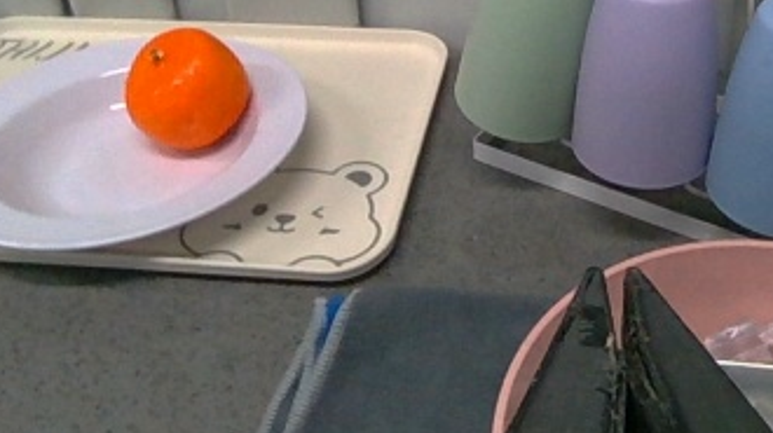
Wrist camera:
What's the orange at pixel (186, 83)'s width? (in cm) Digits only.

7.5

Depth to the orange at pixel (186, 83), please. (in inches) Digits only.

22.2

